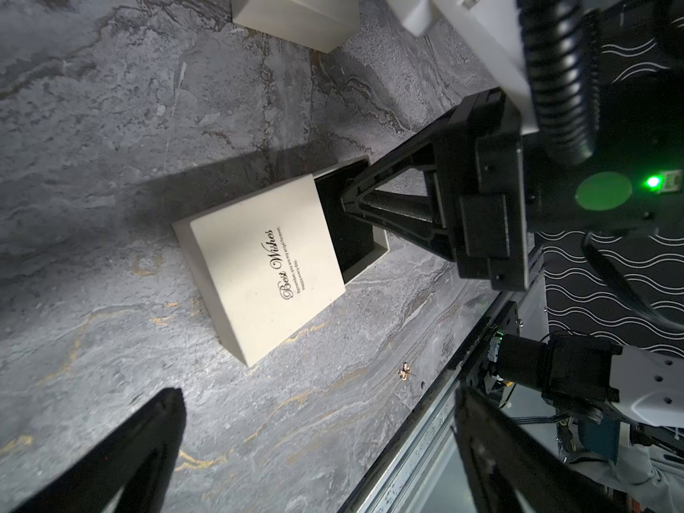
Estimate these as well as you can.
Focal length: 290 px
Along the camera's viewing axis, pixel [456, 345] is 40.0 centimetres out.
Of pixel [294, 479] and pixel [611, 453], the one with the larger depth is pixel [611, 453].
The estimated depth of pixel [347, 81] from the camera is 23.6 centimetres.
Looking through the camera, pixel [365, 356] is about 27.3 centimetres away.
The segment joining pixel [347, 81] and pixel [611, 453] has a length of 46.5 centimetres.
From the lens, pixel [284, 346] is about 21.0 centimetres away.
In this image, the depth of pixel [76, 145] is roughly 12.2 centimetres.
